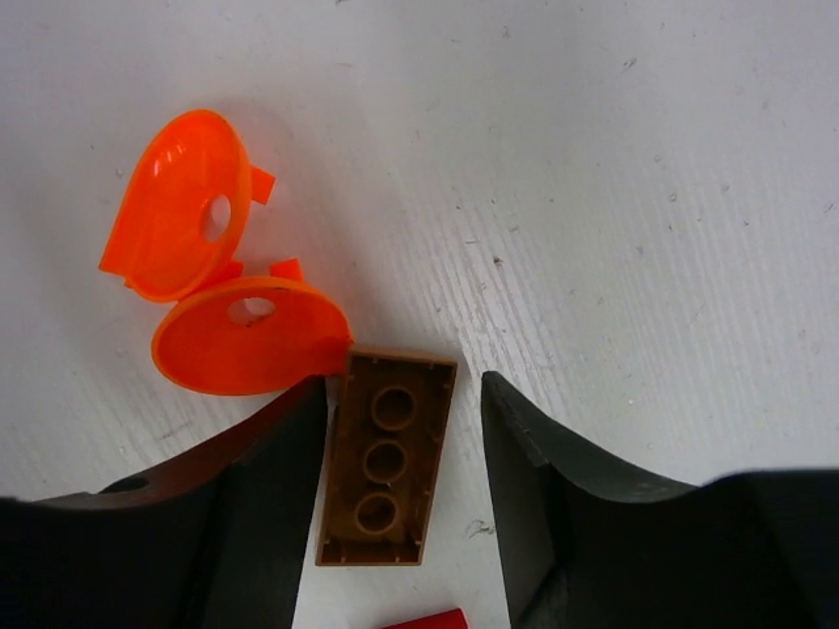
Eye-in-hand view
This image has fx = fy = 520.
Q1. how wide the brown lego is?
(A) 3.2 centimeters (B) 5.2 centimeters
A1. (A)

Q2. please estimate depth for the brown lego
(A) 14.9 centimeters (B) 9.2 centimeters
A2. (A)

